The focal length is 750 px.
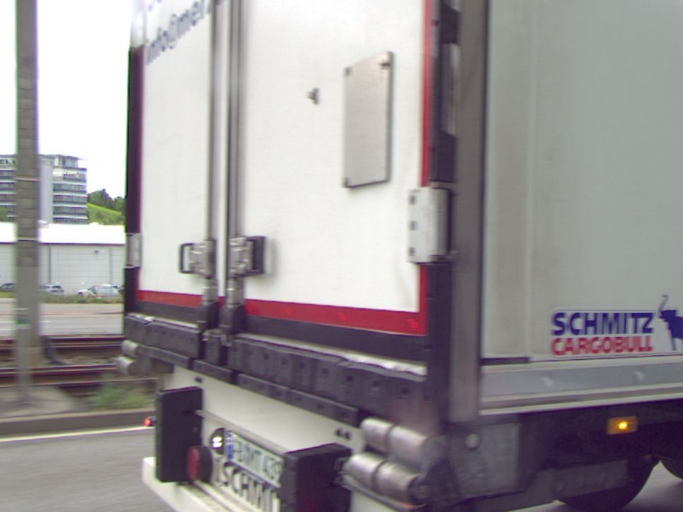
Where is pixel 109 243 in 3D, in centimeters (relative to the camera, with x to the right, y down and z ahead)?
(-33, -2, 106)

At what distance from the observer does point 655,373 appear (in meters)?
1.81

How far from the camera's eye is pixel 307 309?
56.2 inches

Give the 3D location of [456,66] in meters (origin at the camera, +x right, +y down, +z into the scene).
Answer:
(0.24, -0.37, 1.56)

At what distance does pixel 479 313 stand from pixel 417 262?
178mm

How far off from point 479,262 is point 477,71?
0.38 metres

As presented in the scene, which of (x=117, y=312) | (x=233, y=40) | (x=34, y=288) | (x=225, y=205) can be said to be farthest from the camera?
(x=225, y=205)

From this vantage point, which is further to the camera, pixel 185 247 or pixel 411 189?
pixel 411 189

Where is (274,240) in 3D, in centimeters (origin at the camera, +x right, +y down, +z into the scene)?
(-11, -3, 126)

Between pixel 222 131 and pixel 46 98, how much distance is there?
29 cm

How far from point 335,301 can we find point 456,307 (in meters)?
0.27

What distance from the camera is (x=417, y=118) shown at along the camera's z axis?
1440 millimetres

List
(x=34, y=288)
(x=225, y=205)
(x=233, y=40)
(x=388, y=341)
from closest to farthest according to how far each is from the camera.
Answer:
(x=34, y=288) → (x=233, y=40) → (x=225, y=205) → (x=388, y=341)

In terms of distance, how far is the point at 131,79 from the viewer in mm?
1082

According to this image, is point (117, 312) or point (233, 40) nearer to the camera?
point (117, 312)

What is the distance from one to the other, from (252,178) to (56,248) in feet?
1.15

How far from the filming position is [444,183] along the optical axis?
151cm

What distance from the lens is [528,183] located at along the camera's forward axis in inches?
66.6

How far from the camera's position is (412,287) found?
4.70ft

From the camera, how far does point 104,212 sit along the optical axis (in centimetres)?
107

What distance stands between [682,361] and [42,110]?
164cm

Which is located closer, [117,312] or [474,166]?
[117,312]

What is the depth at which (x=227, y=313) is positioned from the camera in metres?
1.27
